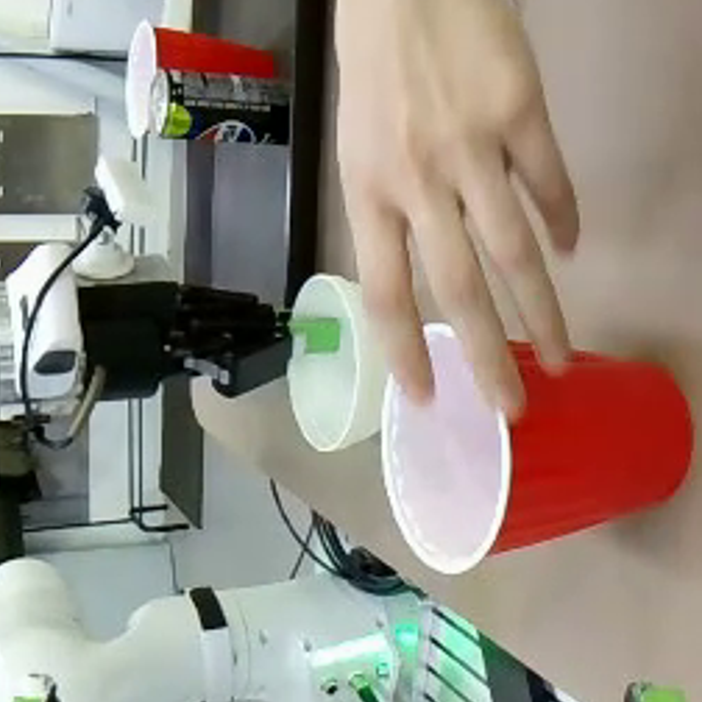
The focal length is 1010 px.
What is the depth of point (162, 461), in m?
4.475
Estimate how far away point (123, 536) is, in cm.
444.8
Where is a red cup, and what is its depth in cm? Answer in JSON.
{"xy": [600, 449], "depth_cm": 37.9}
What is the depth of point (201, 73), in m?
0.734
